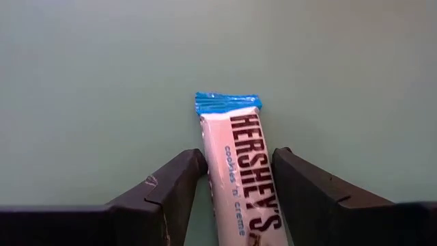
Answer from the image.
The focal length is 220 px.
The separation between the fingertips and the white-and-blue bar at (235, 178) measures 11 millimetres.
